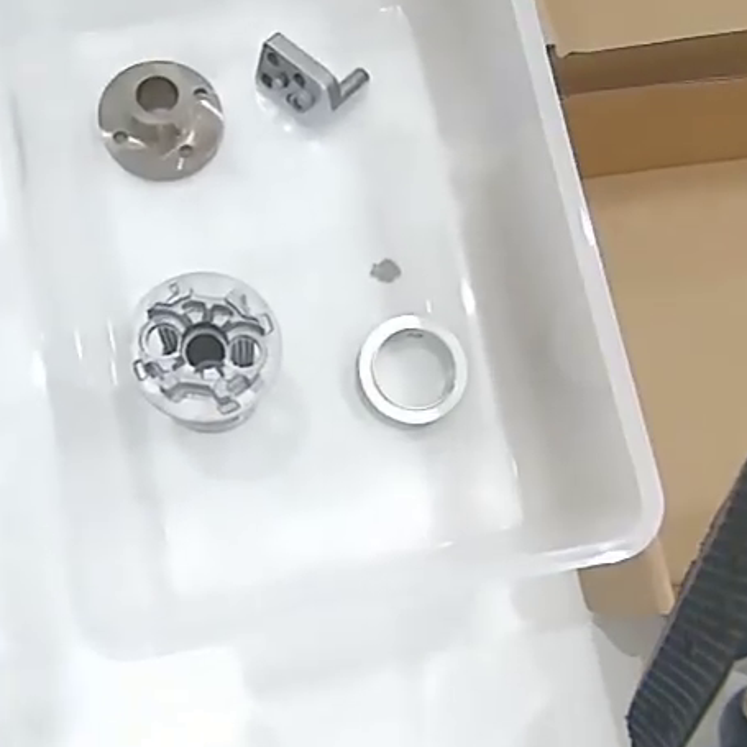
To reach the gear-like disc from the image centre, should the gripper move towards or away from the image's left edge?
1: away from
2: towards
2
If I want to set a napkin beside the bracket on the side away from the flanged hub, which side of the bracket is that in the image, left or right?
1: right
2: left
1
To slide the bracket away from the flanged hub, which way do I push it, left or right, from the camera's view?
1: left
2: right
2
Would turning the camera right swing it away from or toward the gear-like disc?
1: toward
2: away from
2
